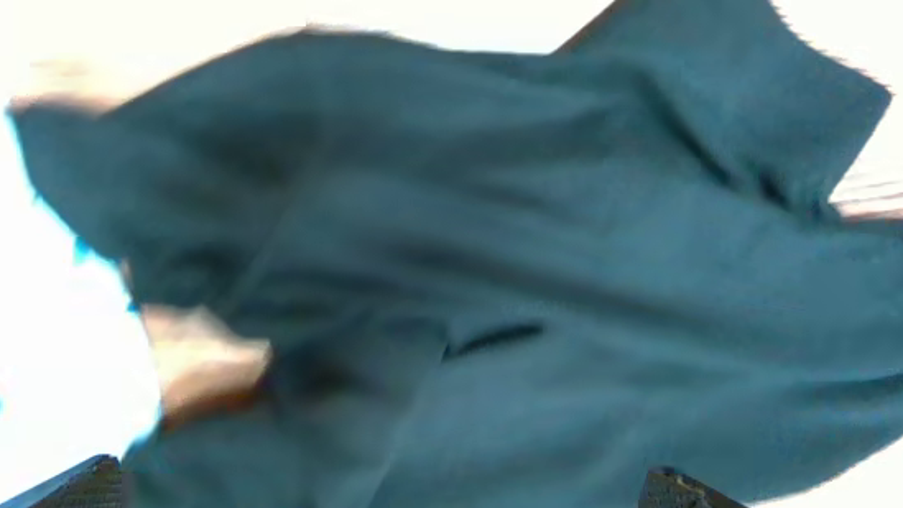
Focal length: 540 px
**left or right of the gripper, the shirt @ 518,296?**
right

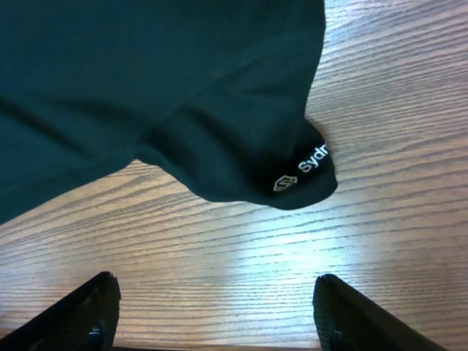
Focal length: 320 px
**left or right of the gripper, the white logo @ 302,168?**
right

